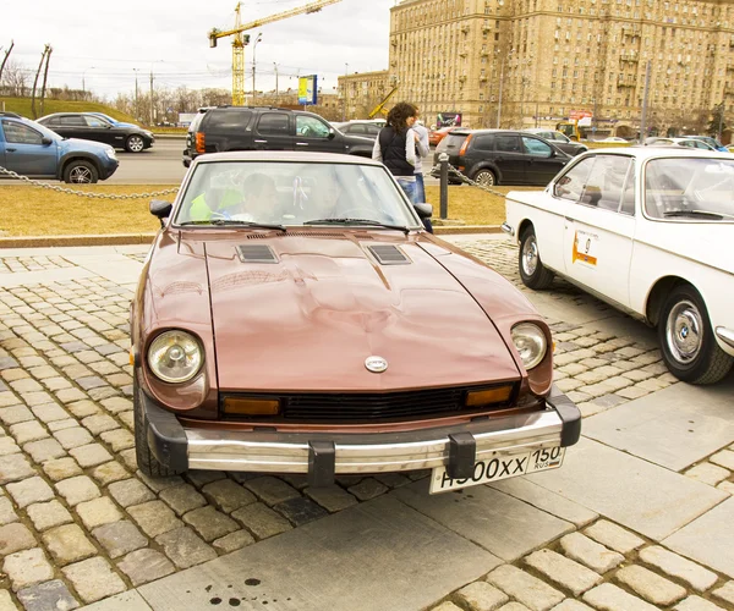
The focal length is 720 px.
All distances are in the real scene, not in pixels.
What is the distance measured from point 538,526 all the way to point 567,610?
61cm

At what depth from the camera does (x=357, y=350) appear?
9.84 feet

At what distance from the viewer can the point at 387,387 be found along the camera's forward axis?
112 inches

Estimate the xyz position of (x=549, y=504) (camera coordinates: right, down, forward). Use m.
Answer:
(0.89, 0.97, 3.53)

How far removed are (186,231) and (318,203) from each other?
0.86 metres

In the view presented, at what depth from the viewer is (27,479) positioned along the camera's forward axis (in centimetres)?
356

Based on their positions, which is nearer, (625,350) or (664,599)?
(664,599)

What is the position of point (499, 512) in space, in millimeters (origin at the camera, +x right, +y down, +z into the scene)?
(633, 989, 3441)

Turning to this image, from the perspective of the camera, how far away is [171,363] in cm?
298

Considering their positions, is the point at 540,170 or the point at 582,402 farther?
the point at 540,170

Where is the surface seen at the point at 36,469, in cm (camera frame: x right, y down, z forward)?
(-168, 84, 367)

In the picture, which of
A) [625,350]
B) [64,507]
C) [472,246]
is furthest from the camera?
[472,246]

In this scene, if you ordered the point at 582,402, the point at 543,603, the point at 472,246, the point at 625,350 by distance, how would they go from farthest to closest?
the point at 472,246, the point at 625,350, the point at 582,402, the point at 543,603

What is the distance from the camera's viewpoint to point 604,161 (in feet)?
22.7

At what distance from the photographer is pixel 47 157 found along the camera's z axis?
1518 cm

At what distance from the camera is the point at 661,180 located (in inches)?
239

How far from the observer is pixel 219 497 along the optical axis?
3.48 metres

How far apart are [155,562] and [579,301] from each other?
582 centimetres

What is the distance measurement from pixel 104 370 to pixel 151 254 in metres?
1.37

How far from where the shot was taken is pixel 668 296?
5.48m

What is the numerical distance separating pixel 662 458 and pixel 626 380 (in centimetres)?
137

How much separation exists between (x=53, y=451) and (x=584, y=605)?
2.78 meters

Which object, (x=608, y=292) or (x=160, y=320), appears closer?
(x=160, y=320)
